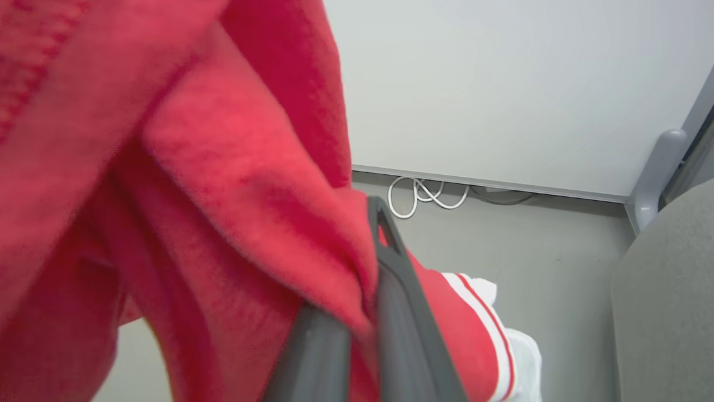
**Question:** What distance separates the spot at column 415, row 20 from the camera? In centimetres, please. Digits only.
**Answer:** 53.4

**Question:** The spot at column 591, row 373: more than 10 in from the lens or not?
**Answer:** Yes.

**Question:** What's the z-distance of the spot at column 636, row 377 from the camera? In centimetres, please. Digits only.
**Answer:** 32.1

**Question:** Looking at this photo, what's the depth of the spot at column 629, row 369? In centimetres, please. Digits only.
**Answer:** 34.0

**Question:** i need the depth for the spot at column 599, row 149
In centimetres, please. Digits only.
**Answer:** 56.5

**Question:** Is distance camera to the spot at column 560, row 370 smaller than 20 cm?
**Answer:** No.

